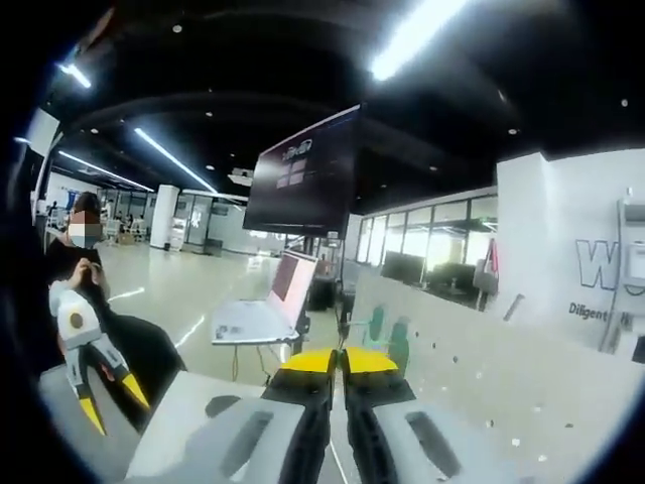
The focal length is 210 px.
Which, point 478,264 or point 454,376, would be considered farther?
point 478,264

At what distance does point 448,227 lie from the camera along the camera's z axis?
387.4 cm

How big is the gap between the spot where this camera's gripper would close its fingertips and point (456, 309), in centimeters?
7.8

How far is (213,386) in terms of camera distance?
1.284 feet

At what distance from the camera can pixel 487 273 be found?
2.055m

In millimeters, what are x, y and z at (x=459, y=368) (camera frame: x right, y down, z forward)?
(86, 84, 113)

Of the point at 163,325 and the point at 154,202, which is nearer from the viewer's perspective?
the point at 163,325

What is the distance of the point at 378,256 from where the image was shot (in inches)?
190.73

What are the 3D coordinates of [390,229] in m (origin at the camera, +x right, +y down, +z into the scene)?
(1.346, -0.465, 5.070)

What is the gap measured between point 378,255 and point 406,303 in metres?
4.746

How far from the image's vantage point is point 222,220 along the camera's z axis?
507.8 centimetres

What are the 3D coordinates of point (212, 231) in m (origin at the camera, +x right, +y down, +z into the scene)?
(-3.332, -0.462, 5.075)

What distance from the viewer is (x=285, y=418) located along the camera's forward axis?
4.6 centimetres

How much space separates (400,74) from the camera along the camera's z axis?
138.7 centimetres

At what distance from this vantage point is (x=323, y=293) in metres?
3.996

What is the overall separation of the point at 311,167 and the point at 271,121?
7.998 feet

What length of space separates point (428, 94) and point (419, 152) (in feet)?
3.895

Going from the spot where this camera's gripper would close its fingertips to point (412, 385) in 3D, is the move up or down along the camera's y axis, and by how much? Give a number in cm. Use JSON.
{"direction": "down", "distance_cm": 6.8}

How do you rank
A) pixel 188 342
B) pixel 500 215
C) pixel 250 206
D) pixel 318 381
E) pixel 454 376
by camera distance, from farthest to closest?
pixel 500 215
pixel 188 342
pixel 250 206
pixel 454 376
pixel 318 381

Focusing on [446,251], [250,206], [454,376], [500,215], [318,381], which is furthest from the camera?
[446,251]

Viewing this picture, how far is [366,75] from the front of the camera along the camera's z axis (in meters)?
1.485

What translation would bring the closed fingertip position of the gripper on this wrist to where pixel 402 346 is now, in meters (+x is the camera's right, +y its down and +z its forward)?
(0.054, 0.040, 0.057)

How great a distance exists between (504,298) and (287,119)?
3.425 metres

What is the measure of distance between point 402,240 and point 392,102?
11.428 ft

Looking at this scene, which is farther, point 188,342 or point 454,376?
point 188,342

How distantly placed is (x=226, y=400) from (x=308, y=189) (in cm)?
56.8

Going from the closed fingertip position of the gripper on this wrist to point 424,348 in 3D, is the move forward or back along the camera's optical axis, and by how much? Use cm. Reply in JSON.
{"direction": "forward", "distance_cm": 2.7}
